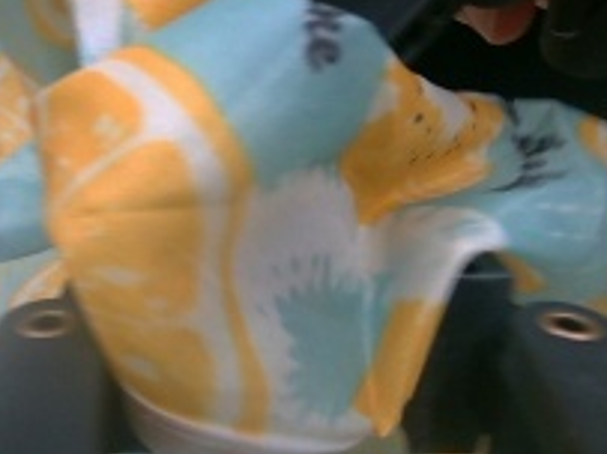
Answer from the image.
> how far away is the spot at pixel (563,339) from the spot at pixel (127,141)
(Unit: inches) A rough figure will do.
They're about 2 in apart.
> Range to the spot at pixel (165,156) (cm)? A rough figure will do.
The camera is 6 cm from the spot at pixel (165,156).
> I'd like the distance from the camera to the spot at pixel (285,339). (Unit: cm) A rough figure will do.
The depth is 7 cm.
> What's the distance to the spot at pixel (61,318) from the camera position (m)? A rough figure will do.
Somewhere near 0.08 m.
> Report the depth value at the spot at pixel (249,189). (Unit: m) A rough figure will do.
About 0.07 m from the camera.
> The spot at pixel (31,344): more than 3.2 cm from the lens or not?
Yes.
